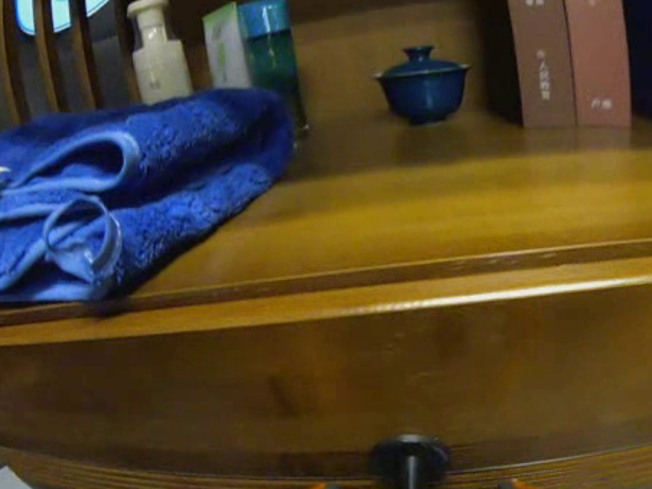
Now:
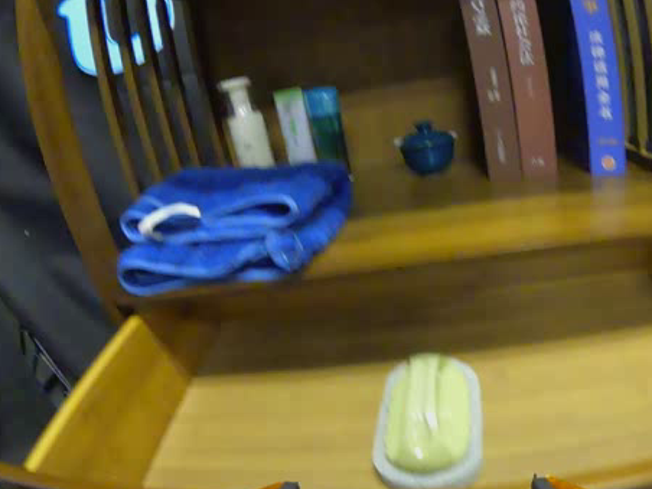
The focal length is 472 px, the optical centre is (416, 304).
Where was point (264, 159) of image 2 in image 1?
[177, 104]
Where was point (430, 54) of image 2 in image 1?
out of view
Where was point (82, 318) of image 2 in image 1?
hidden
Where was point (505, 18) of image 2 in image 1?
out of view
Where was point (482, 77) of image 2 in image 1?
out of view
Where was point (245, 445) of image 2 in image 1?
out of view
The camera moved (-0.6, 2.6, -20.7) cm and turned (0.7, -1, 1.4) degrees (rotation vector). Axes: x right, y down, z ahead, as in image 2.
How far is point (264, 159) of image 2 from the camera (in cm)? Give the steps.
In image 1: (177, 104)
Lens distortion: too large to triangulate
Depth by eye ≈ 52.0 cm
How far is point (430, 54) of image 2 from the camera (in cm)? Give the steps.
In image 1: out of view, so can't triangulate
Depth by eye ≈ 55.0 cm
